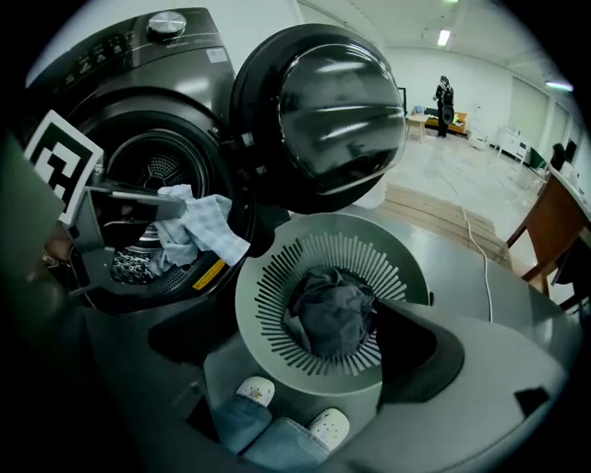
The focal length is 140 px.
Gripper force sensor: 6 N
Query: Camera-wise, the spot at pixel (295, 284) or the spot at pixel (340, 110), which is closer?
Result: The closer one is the spot at pixel (340, 110).
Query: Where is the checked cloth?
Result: The checked cloth is hanging out of the opening of the dark laundry machine.
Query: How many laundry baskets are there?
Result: Just one.
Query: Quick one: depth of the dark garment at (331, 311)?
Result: 12.0 inches or so.
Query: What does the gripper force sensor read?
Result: The gripper force sensor reads 6 N.
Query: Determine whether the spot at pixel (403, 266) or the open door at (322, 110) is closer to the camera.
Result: Going with the open door at (322, 110).
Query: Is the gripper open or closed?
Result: It's open.
